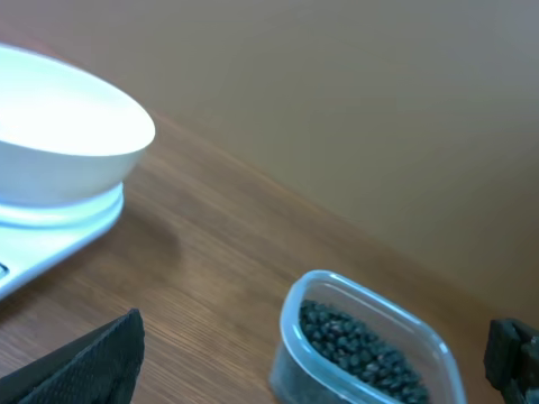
In the direction the gripper is pointing, how far off is the white scale seen at <61, 132>, in mm? Format: JSON

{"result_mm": 272}

how far sideways is the white scale seen at <61, 132> from the tool tip
I need it in mm. Format: JSON Count right as positive.

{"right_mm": -254}

